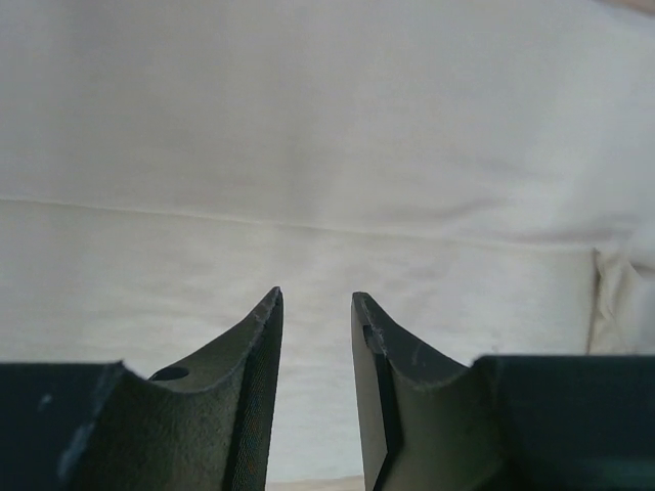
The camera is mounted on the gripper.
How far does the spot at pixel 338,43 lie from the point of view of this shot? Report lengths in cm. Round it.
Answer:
The camera is 18 centimetres from the spot at pixel 338,43.
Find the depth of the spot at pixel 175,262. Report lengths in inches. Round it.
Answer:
The spot at pixel 175,262 sits about 8 inches away.
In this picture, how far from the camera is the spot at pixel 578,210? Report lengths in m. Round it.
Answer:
Somewhere near 0.25 metres.
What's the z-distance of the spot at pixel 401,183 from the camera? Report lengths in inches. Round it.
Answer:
That's 8 inches.
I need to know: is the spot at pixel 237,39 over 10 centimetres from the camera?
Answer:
yes
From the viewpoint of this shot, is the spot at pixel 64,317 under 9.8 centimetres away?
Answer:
no
